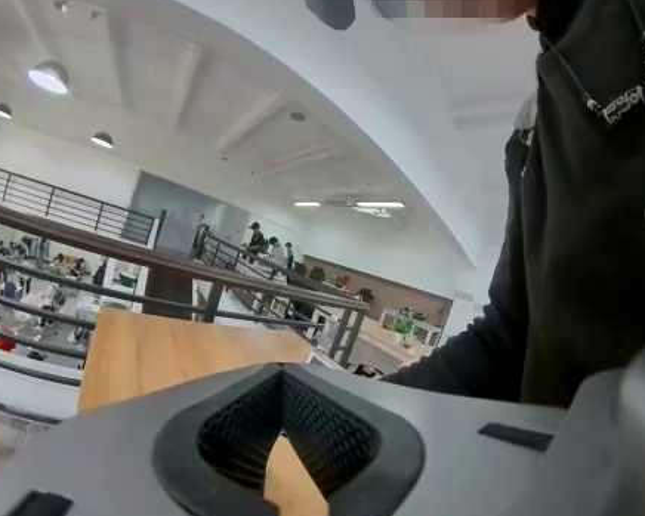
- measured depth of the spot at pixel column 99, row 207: 3.83 m
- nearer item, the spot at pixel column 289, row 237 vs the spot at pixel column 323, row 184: the spot at pixel column 323, row 184
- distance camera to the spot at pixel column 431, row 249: 4.99 m
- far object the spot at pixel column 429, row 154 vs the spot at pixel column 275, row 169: the spot at pixel column 275, row 169
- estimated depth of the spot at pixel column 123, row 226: 4.37 m
